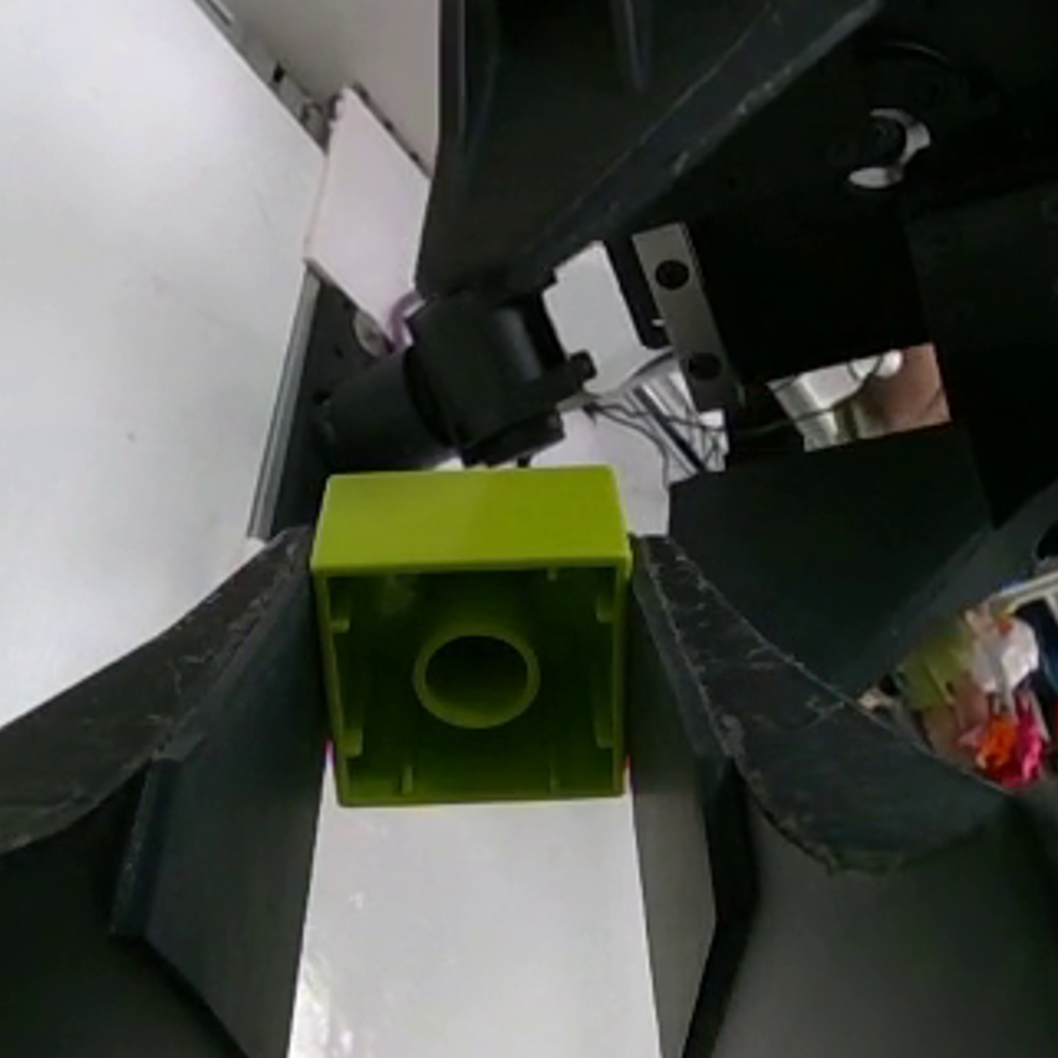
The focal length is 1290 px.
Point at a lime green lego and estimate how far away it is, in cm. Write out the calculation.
Pixel: (466, 581)
Endpoints: (468, 474), (479, 800)
Size in pixels = √((479 − 468)² + (800 − 474)²) = 326 px
Real size ≈ 3.5 cm
Depth = focal length × real size / size in pixels = 1290 × 3.5 / 326 = 13.8 cm
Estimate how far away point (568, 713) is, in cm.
13.9
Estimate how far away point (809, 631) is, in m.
0.20
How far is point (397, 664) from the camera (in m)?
0.14
